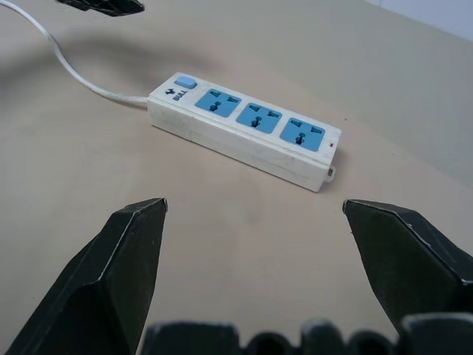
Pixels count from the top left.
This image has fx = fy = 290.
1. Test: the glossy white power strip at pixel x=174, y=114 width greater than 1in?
yes
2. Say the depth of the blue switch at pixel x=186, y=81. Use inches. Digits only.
11.5
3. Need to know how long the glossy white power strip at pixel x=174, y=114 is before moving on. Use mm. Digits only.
176
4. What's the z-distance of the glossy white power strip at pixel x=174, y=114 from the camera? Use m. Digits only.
0.274
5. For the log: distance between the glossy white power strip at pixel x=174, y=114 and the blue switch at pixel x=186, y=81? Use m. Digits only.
0.041
